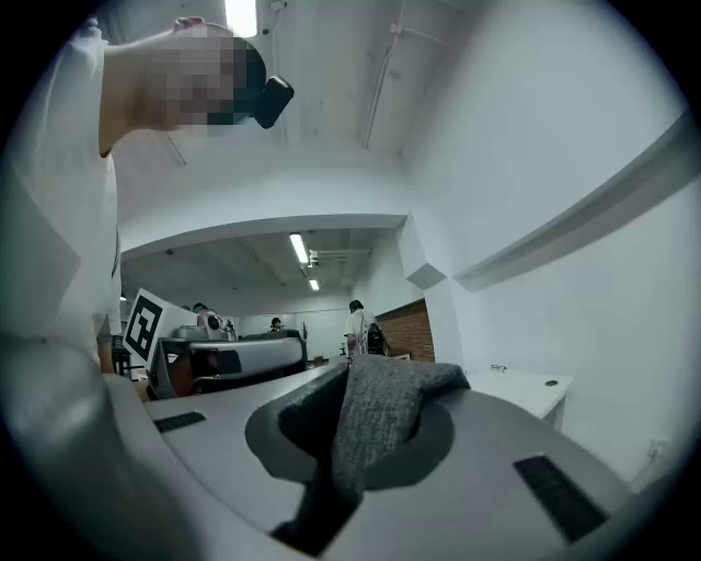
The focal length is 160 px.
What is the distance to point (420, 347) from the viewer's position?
2.198 m

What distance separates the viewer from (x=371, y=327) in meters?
2.037

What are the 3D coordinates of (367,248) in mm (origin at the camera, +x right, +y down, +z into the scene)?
(458, -896, 4011)

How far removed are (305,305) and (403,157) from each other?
5.829 metres

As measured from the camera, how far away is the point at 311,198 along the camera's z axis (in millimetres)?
1461

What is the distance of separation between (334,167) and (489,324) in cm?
210.2

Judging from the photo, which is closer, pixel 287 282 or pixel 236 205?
pixel 236 205

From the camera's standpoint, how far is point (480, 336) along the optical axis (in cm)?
109.4

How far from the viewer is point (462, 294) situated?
1.196 metres

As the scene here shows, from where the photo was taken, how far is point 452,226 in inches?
44.90

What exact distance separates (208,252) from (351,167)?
455.2 cm

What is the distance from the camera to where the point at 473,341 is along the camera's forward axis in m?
1.091

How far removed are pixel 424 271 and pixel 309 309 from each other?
18.405 feet

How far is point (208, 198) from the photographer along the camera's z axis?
54.48 inches

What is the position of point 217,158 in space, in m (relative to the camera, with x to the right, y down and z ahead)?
(-1.757, -1.689, 1.536)

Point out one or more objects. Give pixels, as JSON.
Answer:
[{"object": "fabric", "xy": [383, 422]}]

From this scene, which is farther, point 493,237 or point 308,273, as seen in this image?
point 308,273
